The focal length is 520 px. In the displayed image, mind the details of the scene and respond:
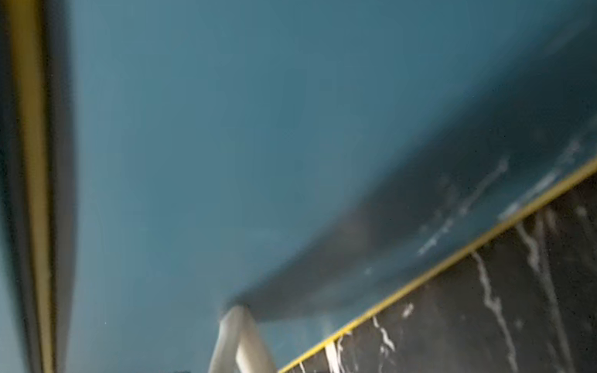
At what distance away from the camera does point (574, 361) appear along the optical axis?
0.088 metres

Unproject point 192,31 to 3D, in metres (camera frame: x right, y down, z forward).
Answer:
(-0.009, -0.013, 0.043)

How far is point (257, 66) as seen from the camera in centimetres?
4.7

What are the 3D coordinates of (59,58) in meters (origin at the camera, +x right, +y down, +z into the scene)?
(-0.021, -0.011, 0.043)

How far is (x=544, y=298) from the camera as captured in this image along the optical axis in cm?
9.1

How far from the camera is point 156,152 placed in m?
0.055

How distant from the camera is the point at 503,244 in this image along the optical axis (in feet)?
0.321

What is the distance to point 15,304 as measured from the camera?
77 mm

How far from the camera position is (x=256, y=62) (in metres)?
0.047

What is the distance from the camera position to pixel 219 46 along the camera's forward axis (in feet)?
0.147

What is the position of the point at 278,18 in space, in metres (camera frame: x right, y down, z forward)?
(-0.002, -0.014, 0.044)

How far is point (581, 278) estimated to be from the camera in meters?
0.085
